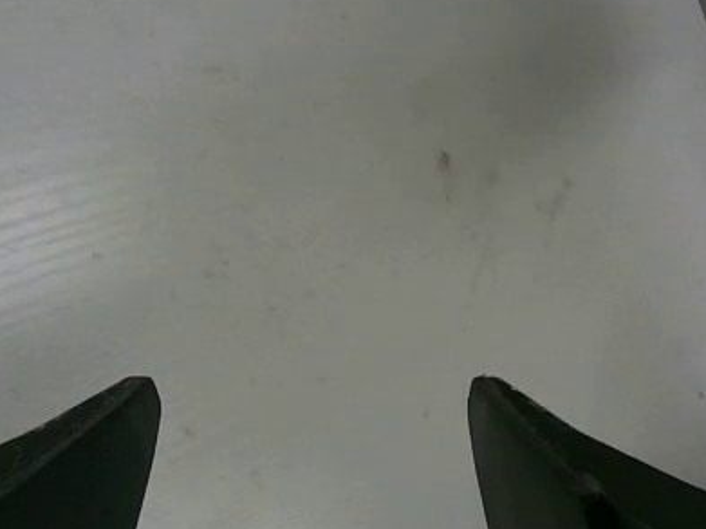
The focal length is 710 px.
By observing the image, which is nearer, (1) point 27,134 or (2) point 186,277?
(1) point 27,134

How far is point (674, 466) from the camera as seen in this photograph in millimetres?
400

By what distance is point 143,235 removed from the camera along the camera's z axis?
0.220 meters

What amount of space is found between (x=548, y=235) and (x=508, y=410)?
26.3 centimetres

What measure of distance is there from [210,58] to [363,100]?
7.3cm

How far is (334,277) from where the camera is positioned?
0.878 ft

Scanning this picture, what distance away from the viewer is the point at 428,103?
0.329m

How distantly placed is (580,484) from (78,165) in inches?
6.99

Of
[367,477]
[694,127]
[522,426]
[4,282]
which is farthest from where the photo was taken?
[694,127]

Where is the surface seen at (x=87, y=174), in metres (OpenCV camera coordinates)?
(-0.081, -0.027, 0.213)

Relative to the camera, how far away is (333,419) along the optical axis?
0.251m

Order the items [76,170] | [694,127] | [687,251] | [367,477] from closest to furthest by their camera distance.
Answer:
[76,170]
[367,477]
[687,251]
[694,127]

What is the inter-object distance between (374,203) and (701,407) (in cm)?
27.9

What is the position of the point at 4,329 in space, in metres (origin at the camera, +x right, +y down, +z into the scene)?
(-0.095, 0.018, 0.187)

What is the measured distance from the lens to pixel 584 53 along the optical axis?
1.440 ft

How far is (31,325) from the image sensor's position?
191mm

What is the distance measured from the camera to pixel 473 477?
291mm

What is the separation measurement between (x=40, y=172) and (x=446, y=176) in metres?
0.181

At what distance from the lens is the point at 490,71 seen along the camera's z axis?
36.8cm

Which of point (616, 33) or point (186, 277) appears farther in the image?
point (616, 33)

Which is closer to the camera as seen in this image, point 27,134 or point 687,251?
point 27,134

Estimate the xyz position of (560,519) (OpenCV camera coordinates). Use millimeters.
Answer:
(27, 33, 89)
